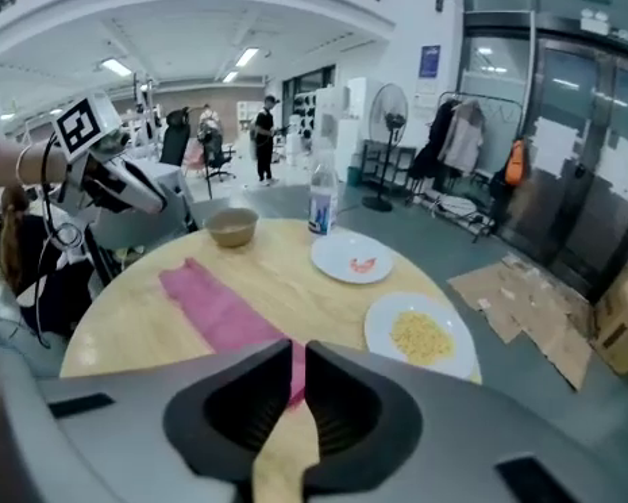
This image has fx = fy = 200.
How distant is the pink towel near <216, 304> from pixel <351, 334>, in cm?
approximately 19.3 cm
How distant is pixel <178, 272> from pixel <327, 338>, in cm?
approximately 27.6 cm
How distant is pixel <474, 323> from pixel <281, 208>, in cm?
approximately 236.5 cm
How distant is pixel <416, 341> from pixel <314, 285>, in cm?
approximately 16.8 cm
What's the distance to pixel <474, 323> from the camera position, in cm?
approximately 109.5 cm
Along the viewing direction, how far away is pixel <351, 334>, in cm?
approximately 25.2 cm
